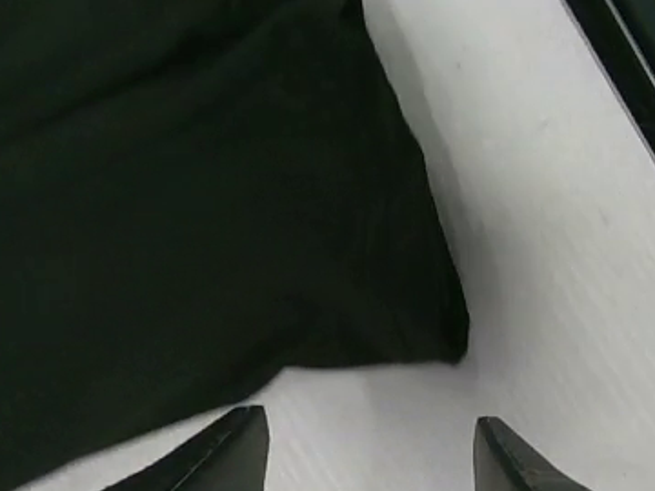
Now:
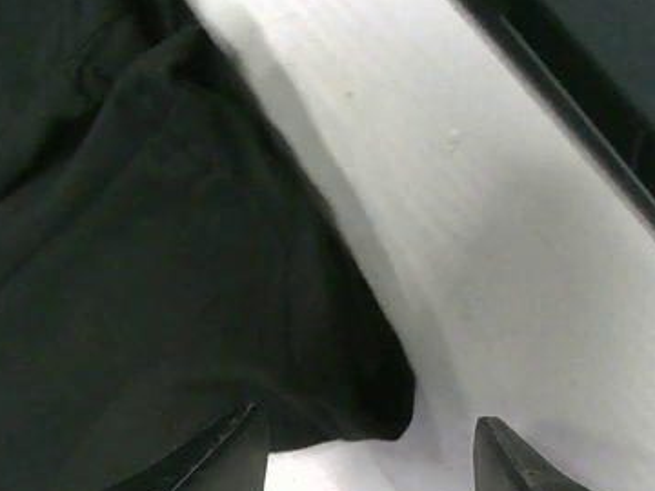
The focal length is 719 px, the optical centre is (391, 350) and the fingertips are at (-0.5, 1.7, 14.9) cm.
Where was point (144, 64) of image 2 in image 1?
[310, 2]
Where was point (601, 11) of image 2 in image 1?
out of view
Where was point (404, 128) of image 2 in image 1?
[501, 104]
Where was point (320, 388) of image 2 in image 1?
[404, 310]
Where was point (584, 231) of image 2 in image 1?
[637, 218]
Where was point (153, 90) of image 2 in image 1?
[312, 26]
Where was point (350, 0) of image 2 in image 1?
out of view
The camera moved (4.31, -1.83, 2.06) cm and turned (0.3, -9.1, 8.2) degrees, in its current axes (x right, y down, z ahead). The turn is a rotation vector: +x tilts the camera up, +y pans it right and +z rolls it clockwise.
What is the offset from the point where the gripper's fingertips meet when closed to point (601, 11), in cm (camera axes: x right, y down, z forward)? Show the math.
In image 1: out of view, so can't triangulate
Depth by eye ≈ 13.1 cm
Right of the camera = (x - centre x) · depth / focal length = (601 - 391) · 13.1 / 719 = 3.8 cm
Down from the camera = (y - centre y) · depth / focal length = (11 - 350) · 13.1 / 719 = -6.2 cm
Offset = (right, down, depth) - fingertips = (3.8, -6.2, 13.1) - (-0.5, 1.7, 14.9) = (4.3, -7.9, -1.8) cm
Is that point where the fingertips would close? no
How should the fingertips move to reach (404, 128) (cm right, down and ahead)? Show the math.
In image 1: (501, 104)
Lens distortion: small
Without the rotation = (501, 104) rotated by (-0.3, 9.1, -8.2) degrees = (583, 78)
Shift in x = 583 - 404 = 179 px
Pixels from centre = 583 - 391 = 192 px
Depth = (focal length · move right - pixels from centre · move ahead) / shift = (719 · 4.31 - 192 · 2.06) / 179 = (3098.89 - 395.52) / 179 = 2703.37 / 179 = 15.1 cm
Right of the camera = (x - centre x) · depth / focal length = (404 - 391) · 15.1 / 719 = 0.3 cm
Down from the camera = (y - centre y) · depth / focal length = (128 - 350) · 15.1 / 719 = -4.7 cm
Offset = (right, down, depth) - fingertips = (0.3, -4.7, 15.1) - (-0.5, 1.7, 14.9) = (0.8, -6.4, 0.2) cm
Is that point where the fingertips would close? no
